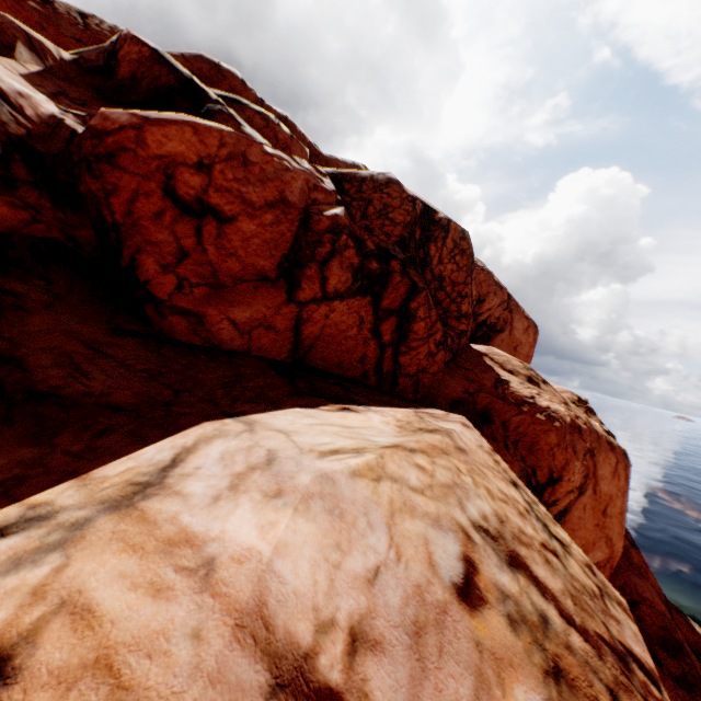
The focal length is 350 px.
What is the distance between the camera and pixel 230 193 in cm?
918

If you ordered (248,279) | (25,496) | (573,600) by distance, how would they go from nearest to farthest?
(25,496) → (573,600) → (248,279)

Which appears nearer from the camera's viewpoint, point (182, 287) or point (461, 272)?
point (182, 287)

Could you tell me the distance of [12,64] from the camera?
36.8ft

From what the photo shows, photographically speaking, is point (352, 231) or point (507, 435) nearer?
point (352, 231)

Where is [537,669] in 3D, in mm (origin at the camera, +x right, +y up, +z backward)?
(1591, -2720, -2986)

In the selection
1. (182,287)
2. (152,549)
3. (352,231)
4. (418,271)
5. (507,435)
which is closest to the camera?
(152,549)

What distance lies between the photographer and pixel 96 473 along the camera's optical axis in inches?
148

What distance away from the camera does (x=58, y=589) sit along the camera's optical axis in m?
2.39

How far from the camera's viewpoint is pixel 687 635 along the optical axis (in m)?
24.1

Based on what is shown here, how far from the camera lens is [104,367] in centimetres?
623

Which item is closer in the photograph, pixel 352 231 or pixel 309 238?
pixel 309 238

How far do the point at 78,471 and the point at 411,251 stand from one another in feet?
36.6

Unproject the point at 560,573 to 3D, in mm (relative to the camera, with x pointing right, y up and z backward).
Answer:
(2541, -2700, -4246)

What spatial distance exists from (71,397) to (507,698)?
250 inches

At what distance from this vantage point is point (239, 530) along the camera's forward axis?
9.50 feet

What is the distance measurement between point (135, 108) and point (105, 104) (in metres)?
1.13

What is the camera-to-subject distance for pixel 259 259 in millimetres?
9867

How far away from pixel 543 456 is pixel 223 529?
1422 cm

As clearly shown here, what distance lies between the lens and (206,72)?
70.7 feet

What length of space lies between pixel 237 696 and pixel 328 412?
434 centimetres

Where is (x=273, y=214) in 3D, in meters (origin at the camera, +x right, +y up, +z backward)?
(-2.16, 3.81, -9.80)

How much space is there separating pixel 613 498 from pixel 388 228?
2006cm
